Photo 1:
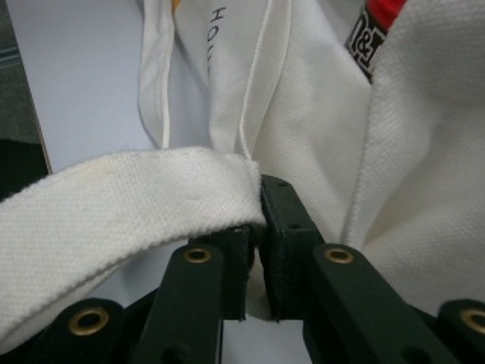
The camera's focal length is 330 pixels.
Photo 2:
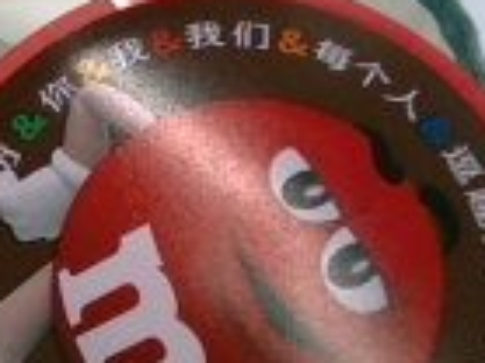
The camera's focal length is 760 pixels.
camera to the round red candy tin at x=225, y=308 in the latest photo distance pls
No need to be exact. I'd say 0.07 m.
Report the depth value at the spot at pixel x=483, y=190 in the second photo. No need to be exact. I'd estimate 0.08 m.
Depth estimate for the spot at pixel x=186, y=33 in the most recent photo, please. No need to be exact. The depth is 0.08 m.
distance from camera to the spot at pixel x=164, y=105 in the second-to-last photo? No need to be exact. 0.18 m or so.
